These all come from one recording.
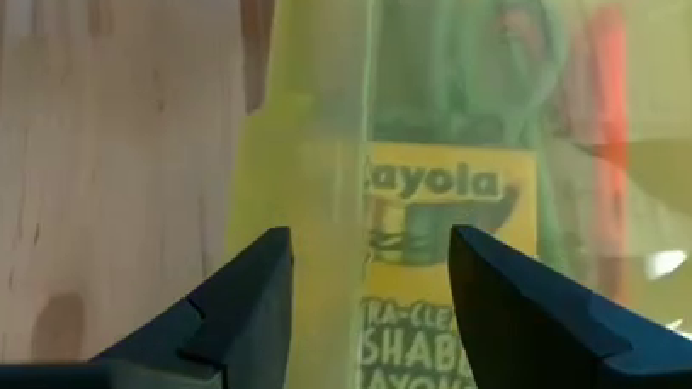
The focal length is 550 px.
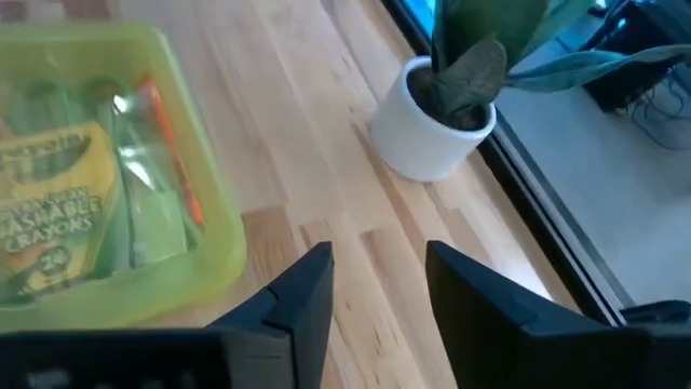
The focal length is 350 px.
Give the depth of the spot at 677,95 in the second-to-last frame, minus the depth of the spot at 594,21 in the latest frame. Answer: -251.0 cm
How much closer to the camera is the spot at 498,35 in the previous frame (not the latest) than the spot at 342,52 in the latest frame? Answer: 19.3 cm
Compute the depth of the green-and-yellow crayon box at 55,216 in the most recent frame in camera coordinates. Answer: ~19.4 cm
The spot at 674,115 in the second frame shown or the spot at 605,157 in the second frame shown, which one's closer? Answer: the spot at 605,157 in the second frame shown
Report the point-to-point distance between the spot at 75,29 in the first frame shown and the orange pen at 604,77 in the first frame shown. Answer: ~20.4 cm
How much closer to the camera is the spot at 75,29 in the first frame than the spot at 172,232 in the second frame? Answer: 3.2 cm
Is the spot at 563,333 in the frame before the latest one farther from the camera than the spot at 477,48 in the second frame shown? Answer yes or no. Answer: no
